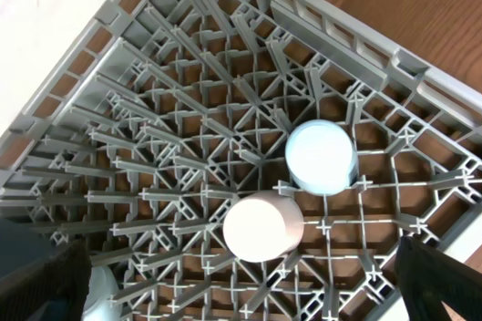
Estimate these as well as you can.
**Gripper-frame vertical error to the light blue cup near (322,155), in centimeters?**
Shift 3.5 cm down.

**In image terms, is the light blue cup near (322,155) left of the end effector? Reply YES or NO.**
NO.

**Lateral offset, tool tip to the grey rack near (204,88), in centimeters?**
Estimate: 5.8 cm left.

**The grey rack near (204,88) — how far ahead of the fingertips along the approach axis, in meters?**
0.337 m or so.

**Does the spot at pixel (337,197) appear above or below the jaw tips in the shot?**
In the shot, the spot at pixel (337,197) is above the jaw tips.

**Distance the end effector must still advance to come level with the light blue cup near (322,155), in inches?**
About 6.3 in along the axis.

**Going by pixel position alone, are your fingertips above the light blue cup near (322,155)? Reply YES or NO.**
NO.

